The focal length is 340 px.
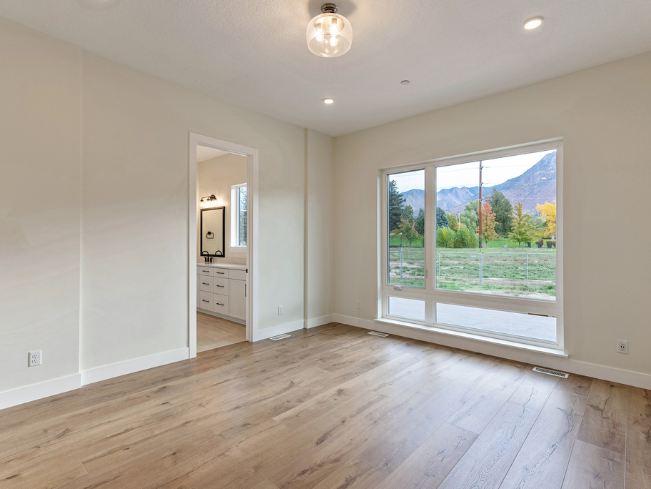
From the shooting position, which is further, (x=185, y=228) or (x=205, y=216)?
(x=205, y=216)

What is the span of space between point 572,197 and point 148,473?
391 centimetres

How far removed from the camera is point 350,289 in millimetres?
5100

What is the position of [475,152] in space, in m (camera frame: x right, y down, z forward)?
(1.69, -1.04, 3.88)

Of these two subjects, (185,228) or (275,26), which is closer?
(275,26)

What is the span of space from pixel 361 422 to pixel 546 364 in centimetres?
215

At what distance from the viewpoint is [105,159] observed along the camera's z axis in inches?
120

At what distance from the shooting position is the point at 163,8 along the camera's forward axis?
7.76ft

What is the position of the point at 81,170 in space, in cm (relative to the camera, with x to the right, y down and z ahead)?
(-205, -62, 290)

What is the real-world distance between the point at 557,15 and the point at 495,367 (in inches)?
116

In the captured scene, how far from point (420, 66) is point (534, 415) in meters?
2.96

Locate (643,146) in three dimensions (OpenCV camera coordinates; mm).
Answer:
(2682, -821, 2879)

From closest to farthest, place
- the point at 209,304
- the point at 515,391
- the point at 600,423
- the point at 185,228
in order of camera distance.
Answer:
1. the point at 600,423
2. the point at 515,391
3. the point at 185,228
4. the point at 209,304

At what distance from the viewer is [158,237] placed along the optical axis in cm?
337

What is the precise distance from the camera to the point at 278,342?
165 inches

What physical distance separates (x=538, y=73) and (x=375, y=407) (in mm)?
3332

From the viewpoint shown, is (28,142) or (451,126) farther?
(451,126)

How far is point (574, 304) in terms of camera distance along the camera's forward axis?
321cm

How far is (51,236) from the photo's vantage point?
8.92 feet

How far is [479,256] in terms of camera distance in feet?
12.9

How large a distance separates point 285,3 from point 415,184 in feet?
9.21

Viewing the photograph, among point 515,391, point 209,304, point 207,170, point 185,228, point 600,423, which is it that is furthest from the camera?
point 207,170

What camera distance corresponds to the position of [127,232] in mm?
3162
